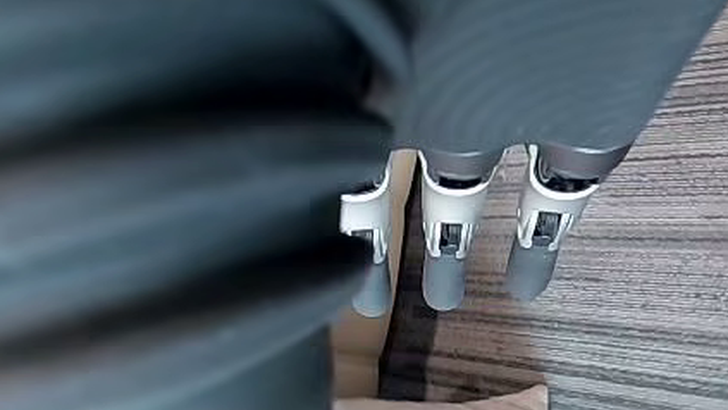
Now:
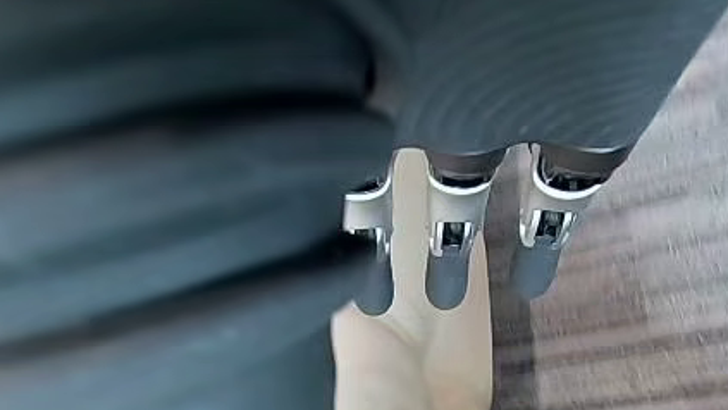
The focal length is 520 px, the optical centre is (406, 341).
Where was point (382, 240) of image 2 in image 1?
on the gripper
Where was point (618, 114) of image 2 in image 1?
on the gripper
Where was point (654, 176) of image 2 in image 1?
hidden
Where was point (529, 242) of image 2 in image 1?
on the gripper
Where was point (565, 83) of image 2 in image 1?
on the gripper
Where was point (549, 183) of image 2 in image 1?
on the gripper
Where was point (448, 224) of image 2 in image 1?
on the gripper
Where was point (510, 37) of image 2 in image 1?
on the gripper
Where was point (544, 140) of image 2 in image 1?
on the gripper
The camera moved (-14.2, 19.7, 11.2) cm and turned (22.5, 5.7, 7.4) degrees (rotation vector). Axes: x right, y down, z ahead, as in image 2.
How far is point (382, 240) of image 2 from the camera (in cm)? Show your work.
Match in image 1: it moves with the camera, so can't triangulate
Estimated depth ≈ 14.4 cm
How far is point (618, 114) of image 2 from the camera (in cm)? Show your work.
Match in image 1: it moves with the camera, so can't triangulate
Estimated depth ≈ 8.6 cm
